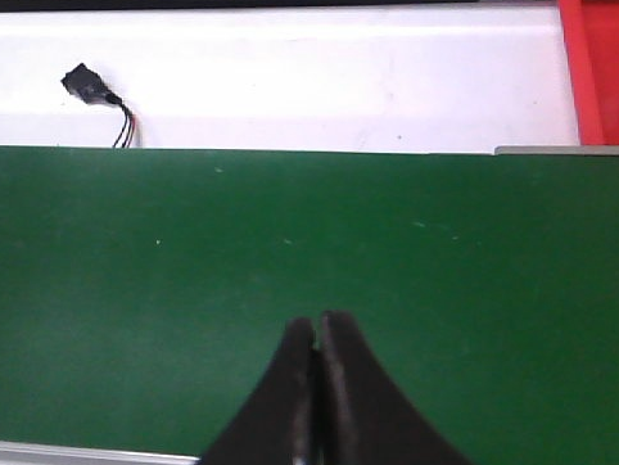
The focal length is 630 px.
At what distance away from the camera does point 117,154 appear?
324 mm

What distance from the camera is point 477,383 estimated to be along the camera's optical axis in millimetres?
252

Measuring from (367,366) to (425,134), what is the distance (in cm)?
31.4

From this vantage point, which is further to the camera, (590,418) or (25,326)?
(25,326)

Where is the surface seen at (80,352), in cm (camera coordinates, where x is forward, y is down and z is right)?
(28.2, 5.2, -10.0)

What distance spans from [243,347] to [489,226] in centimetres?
12.1

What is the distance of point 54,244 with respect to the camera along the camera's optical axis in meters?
0.307

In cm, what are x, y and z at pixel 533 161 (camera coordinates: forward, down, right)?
(29.1, -3.3, 10.5)

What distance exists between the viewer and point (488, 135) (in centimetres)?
38.4

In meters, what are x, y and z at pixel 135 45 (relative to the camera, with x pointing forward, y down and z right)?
(0.450, -0.135, -0.125)

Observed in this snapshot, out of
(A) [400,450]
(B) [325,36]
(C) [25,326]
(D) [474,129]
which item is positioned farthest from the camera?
(B) [325,36]

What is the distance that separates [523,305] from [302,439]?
0.207 metres

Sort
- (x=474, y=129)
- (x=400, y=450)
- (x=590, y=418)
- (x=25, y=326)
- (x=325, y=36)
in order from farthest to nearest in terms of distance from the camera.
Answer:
(x=325, y=36) → (x=474, y=129) → (x=25, y=326) → (x=590, y=418) → (x=400, y=450)

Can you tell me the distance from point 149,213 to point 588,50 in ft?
0.967

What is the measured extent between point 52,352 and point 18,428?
0.032 m

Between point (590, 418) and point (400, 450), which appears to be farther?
point (590, 418)

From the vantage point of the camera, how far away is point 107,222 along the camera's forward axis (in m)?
0.308

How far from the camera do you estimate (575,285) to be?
0.866 ft

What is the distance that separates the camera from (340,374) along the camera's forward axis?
0.091 m

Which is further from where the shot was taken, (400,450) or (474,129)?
(474,129)

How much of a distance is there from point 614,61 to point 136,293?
0.322 metres

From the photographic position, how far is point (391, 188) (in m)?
0.295

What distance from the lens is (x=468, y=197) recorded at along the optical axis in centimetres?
28.8
